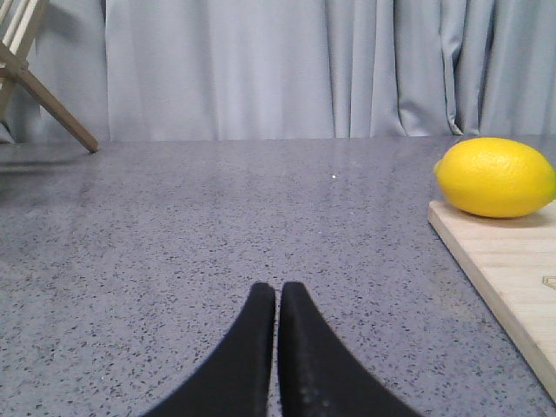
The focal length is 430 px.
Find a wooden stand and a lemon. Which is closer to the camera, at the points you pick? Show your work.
Wooden stand: at (54, 106), depth ≈ 55.1 cm
Lemon: at (496, 177), depth ≈ 32.1 cm
Depths: 32.1 < 55.1
Answer: lemon
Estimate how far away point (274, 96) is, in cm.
69.4
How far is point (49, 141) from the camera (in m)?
0.732
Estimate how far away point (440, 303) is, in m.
0.279
